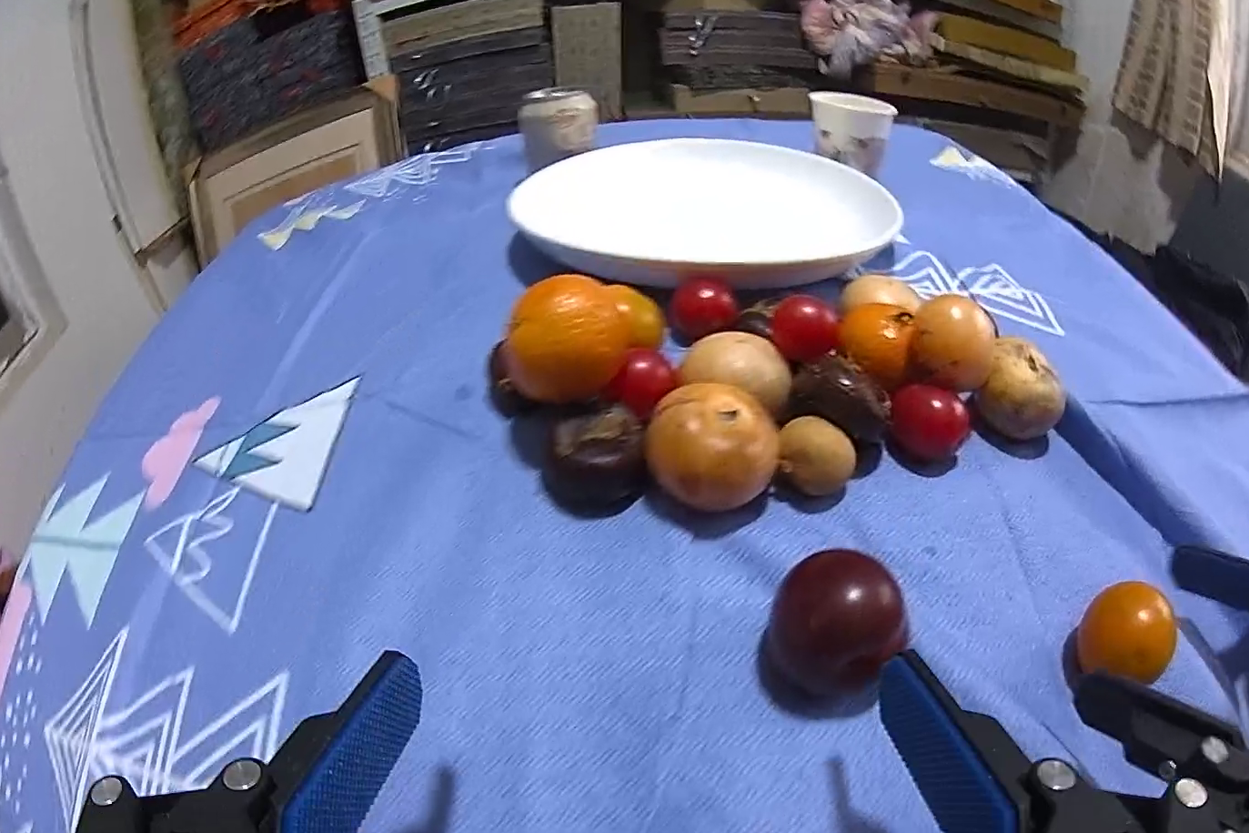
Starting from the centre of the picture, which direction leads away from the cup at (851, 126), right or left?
left
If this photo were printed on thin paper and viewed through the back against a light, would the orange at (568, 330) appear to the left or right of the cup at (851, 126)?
right
